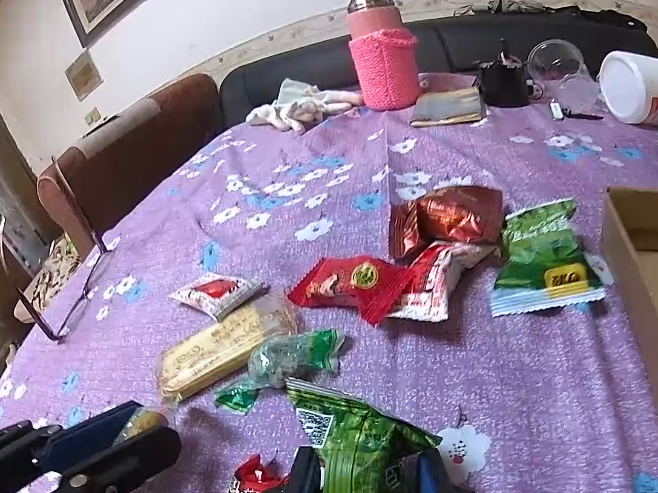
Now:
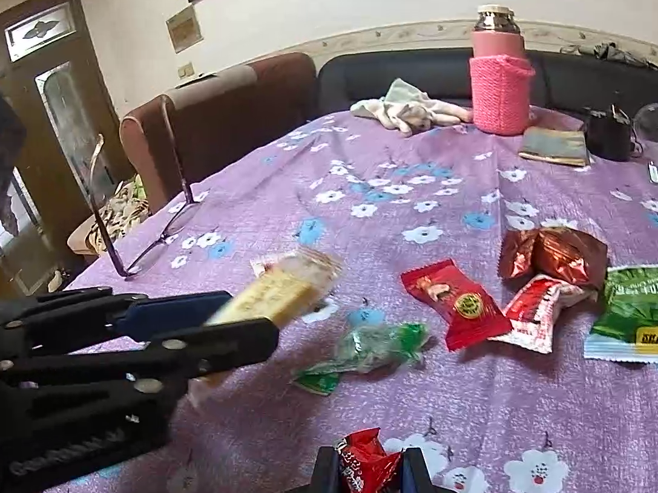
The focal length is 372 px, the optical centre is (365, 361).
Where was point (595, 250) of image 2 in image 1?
[486, 202]
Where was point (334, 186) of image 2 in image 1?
[230, 203]
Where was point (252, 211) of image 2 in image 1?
[159, 247]
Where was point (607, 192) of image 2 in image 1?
[506, 140]
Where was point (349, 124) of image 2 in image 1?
[246, 136]
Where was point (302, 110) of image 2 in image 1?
[211, 130]
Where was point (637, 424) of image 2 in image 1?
[564, 375]
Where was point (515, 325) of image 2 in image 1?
[408, 299]
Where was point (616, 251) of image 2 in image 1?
[516, 196]
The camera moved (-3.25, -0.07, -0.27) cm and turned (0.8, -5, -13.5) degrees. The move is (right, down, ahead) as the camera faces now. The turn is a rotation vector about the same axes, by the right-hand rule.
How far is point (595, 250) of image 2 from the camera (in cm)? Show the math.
Same point in image 1: (486, 202)
Lens distortion: too large to triangulate
Estimated depth ≈ 17.8 cm
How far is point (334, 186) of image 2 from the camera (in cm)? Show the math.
Same point in image 1: (230, 203)
Lens distortion: too large to triangulate
Estimated depth ≈ 32.7 cm
